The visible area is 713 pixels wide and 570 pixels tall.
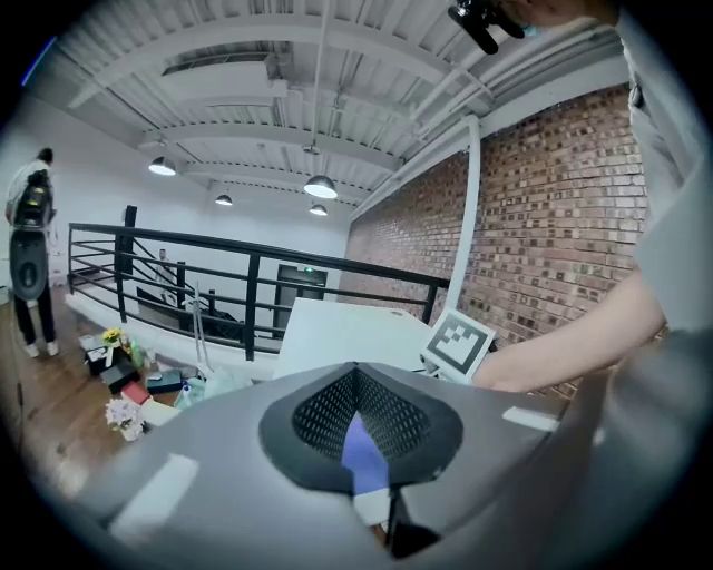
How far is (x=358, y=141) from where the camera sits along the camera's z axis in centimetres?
237.3

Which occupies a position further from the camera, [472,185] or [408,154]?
[408,154]

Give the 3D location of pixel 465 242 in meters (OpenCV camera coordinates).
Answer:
(0.799, -0.298, 1.112)

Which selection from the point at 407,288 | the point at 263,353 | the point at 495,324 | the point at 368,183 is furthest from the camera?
the point at 368,183

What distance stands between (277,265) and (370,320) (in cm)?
589.5

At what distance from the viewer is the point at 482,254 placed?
1104mm

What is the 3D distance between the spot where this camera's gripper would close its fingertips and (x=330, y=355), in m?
0.305

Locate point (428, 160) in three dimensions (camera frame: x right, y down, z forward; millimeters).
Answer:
(943, -1615, 1862)

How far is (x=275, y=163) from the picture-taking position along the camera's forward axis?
11.025 feet

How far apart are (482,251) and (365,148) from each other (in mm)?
2577

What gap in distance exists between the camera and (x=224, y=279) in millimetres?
4811

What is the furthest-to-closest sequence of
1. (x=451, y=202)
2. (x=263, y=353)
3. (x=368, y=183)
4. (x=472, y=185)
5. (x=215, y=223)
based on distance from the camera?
(x=215, y=223) > (x=368, y=183) > (x=451, y=202) > (x=263, y=353) > (x=472, y=185)

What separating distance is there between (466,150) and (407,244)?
51.81 inches

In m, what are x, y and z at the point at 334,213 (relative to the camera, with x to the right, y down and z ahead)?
(-0.744, -2.296, 5.347)

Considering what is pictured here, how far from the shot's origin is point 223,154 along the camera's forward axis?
2.780 meters

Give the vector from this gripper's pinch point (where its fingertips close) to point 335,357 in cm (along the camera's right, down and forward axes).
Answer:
(-5.8, 12.6, 26.6)

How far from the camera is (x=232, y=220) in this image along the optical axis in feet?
14.857

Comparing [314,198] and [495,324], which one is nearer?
[495,324]

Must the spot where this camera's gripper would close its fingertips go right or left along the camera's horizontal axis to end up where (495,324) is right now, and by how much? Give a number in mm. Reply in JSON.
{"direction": "right", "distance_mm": 915}

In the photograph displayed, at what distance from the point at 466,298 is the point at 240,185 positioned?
6470mm

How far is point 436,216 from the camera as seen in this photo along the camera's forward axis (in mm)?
1705

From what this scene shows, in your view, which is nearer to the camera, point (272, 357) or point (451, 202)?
point (272, 357)

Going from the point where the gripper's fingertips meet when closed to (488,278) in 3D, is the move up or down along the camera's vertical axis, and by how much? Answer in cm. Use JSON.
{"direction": "up", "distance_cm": 7.7}

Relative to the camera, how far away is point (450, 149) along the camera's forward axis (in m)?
1.454

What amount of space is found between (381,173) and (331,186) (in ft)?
6.023

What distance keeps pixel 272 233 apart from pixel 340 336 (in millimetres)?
5481

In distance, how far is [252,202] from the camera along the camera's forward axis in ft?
15.111
